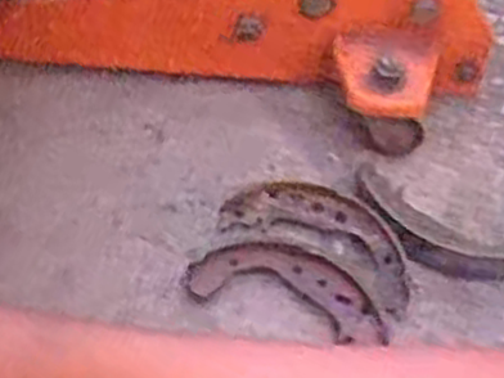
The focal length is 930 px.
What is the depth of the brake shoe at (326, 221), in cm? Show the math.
Edges: (223, 202), (411, 295)
Actual size across the view: about 18.2 cm
Apparent size = sqrt((411 - 223)^2 + (295 - 202)^2) = 210 px
Distance from the camera = focal length * actual size / apparent size = 930 * 18.2 / 210 = 80.6 cm
